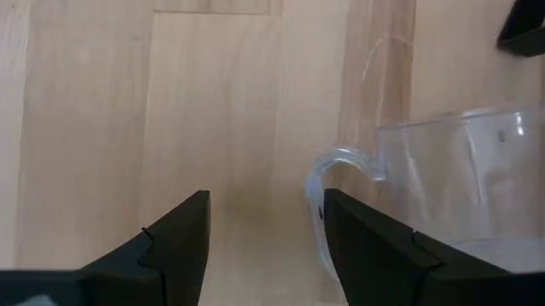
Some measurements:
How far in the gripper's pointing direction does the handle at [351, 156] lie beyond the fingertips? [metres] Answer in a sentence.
Along the tool axis, the handle at [351, 156] sits beyond the tool tip by 0.007 metres.

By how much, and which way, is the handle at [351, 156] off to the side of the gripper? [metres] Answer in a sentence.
The side-to-side move that centers the gripper on the handle at [351, 156] is 0.030 metres right.

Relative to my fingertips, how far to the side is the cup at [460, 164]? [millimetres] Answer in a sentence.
I need to move sideways to line up with the cup at [460, 164], and the move is 66 millimetres right.

